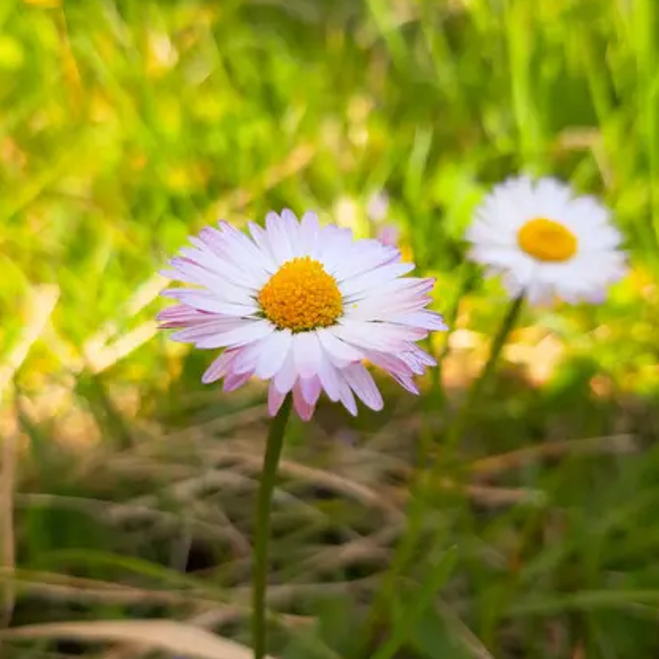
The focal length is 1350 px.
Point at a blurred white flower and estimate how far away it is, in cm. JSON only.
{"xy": [547, 242], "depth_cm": 17.9}
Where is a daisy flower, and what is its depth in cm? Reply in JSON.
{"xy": [302, 312], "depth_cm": 12.4}
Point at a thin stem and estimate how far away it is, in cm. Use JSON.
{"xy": [481, 380], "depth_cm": 15.8}
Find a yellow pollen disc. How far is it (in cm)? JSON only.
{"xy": [300, 296], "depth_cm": 12.5}
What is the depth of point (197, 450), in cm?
18.5
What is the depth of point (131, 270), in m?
0.217
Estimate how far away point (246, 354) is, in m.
0.117
